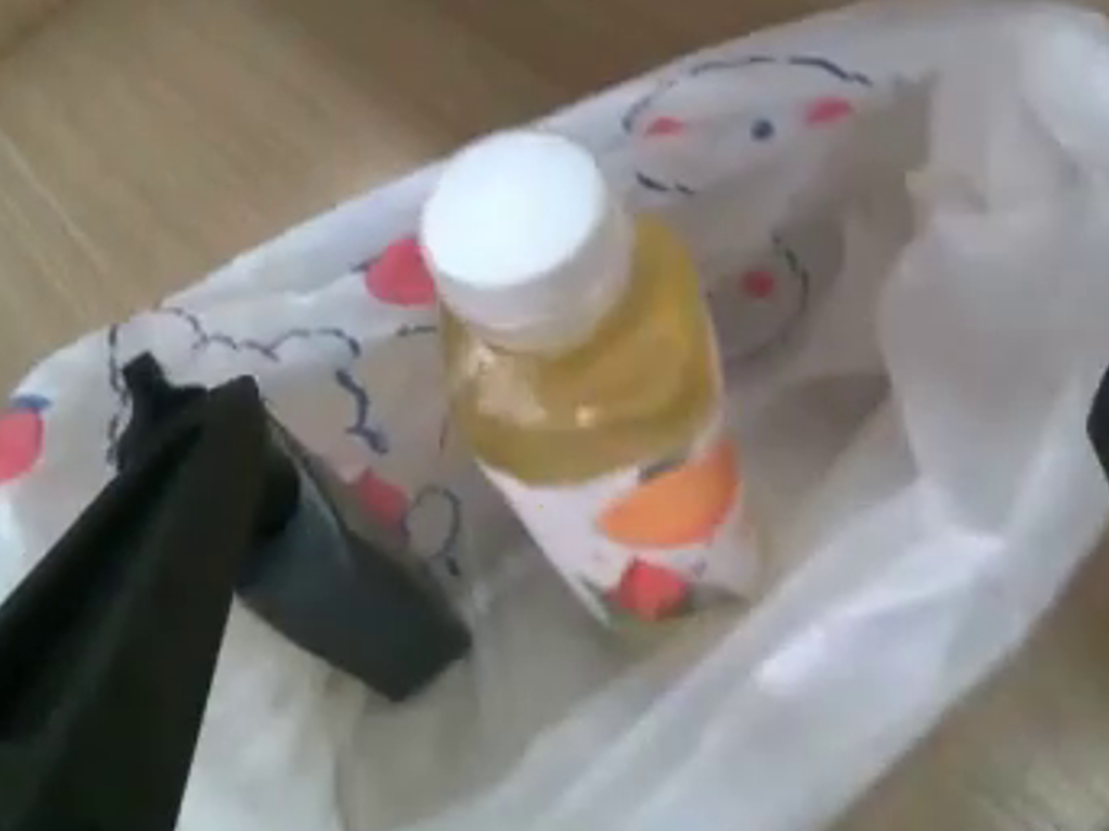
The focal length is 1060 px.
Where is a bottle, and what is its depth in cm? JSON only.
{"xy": [583, 379], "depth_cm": 20.6}
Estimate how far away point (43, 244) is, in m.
0.506
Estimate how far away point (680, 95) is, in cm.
26.7
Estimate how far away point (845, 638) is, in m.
0.255
